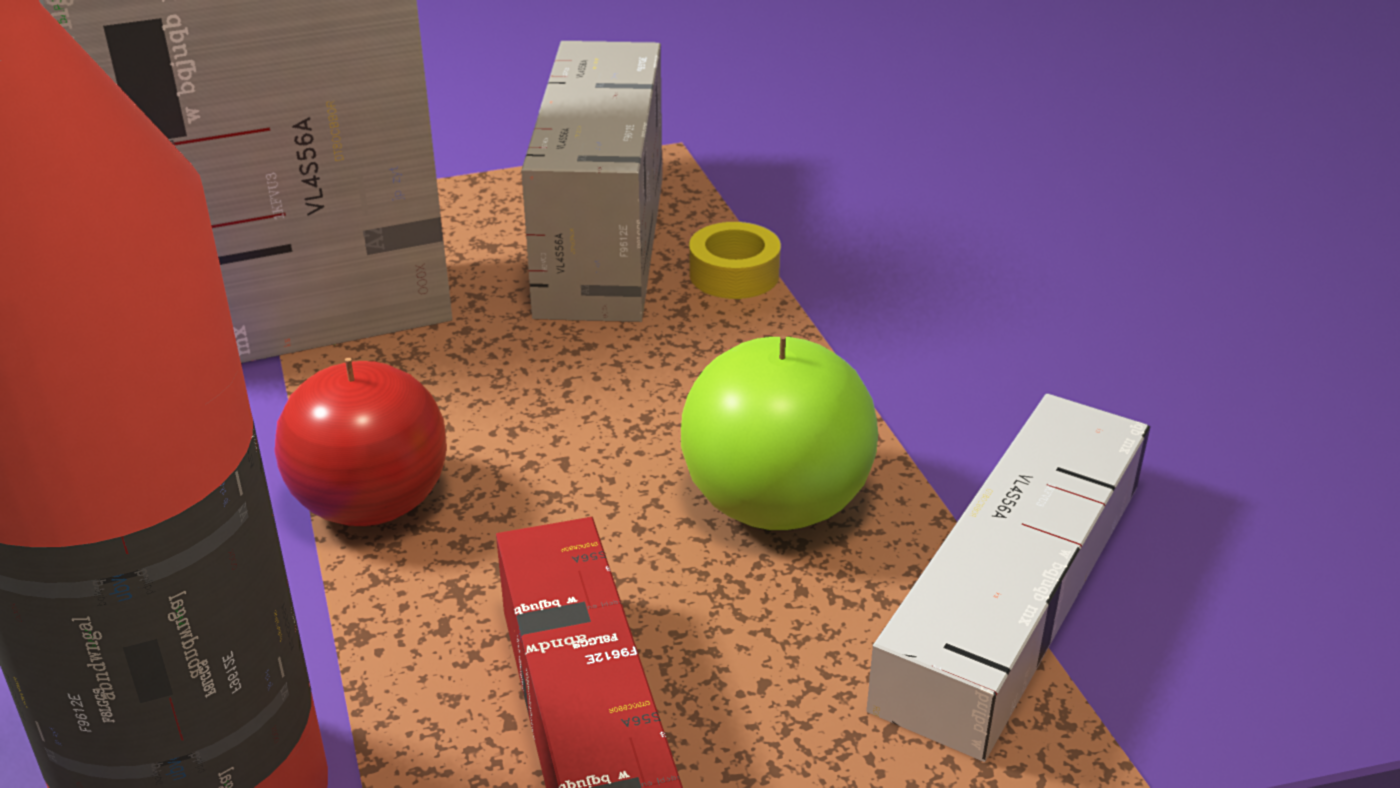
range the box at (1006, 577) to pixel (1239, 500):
6.2in
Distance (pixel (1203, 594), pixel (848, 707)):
6.4in
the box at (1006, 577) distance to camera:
22.1in
